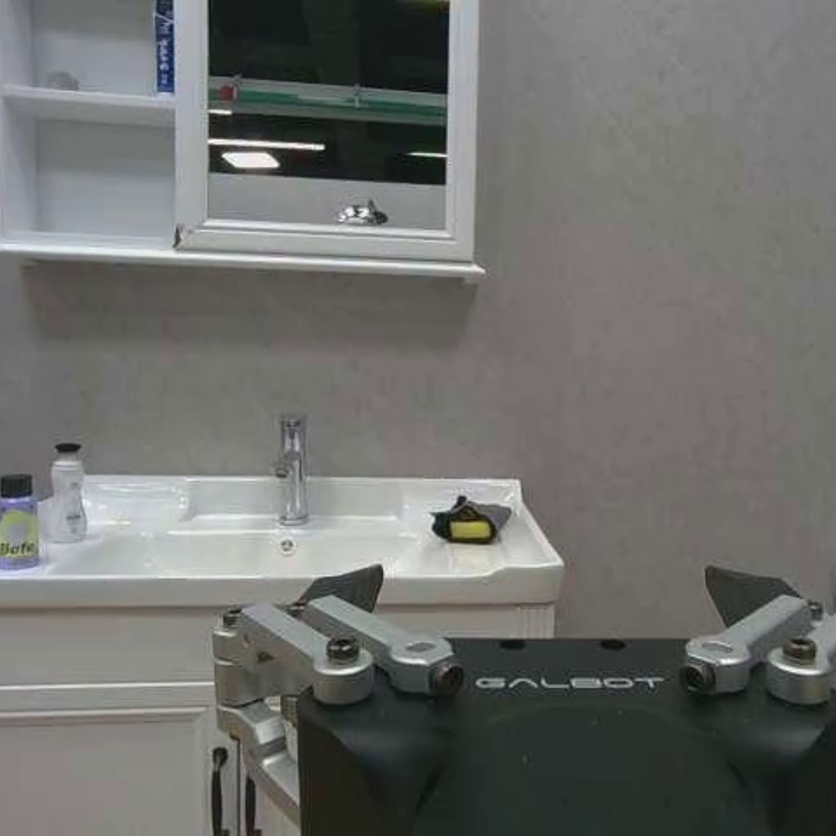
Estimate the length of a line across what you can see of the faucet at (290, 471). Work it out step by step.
Actual span ≈ 19.0 cm
Endpoints: (289, 415), (291, 524)
Span in pixels = sqrt((291 - 289)^2 + (524 - 415)^2) = 109 px
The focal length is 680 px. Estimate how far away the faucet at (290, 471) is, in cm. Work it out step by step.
Depth = focal length * actual span / span in pixels = 680 * 19.0 / 109 = 118.5 cm
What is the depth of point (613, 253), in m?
1.261
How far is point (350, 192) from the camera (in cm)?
112.4
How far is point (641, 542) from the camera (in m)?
1.323
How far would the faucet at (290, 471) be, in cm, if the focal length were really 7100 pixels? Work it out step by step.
Depth = focal length * actual span / span in pixels = 7100 * 19.0 / 109 = 1237.6 cm
